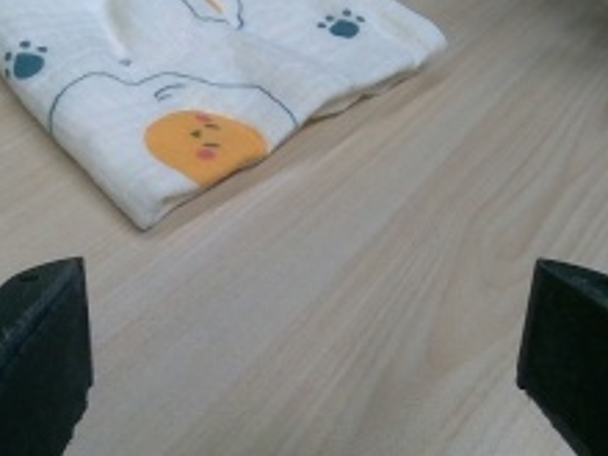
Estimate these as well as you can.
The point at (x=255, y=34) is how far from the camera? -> 23.0 centimetres.
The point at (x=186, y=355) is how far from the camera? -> 14.9 centimetres.
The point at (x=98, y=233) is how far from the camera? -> 16.7 centimetres.
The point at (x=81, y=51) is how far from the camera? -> 19.7 centimetres.
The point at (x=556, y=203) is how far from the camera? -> 21.9 centimetres.
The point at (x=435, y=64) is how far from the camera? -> 26.2 centimetres.
